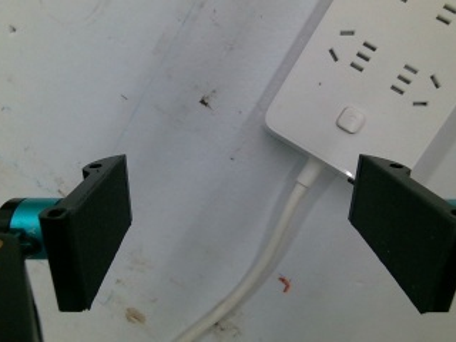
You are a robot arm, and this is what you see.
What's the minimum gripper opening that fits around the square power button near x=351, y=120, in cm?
1.3 centimetres.
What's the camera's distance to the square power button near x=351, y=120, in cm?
17.1 centimetres.
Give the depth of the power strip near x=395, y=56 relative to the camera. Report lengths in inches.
6.6 inches.
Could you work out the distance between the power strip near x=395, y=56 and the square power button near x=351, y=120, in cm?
4.2 centimetres.
